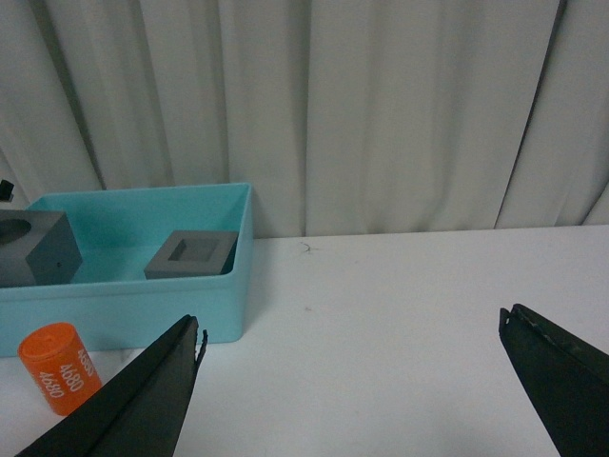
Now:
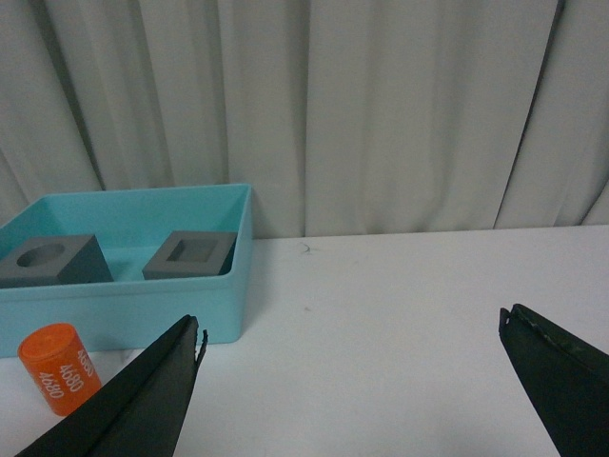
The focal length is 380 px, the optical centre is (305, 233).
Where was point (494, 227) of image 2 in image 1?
[495, 226]
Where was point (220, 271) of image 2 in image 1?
[221, 271]
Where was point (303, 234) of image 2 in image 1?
[303, 234]
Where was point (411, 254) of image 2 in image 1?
[412, 254]
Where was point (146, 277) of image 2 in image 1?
[147, 277]
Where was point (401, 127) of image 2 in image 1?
[402, 126]
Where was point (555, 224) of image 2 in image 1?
[556, 224]
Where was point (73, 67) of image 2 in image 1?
[74, 66]
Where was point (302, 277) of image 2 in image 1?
[302, 277]
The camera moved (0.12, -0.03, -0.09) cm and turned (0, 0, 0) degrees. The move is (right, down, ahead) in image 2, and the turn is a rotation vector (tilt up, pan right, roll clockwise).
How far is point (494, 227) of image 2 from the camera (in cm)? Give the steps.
Same point in image 1: (495, 226)
Lens distortion: small
Corrected for the turn = (495, 226) rotated by (0, 0, 0) degrees = (495, 226)
Disparity in x = 495 - 494 = 1 px, too small to triangulate
Estimated depth: about 63.5 cm
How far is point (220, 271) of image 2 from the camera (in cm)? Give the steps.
Same point in image 1: (221, 271)
Lens distortion: small
Corrected for the turn = (221, 271) rotated by (0, 0, 0) degrees = (221, 271)
Disparity in x = 221 - 220 = 1 px, too small to triangulate
Estimated depth: about 42.1 cm
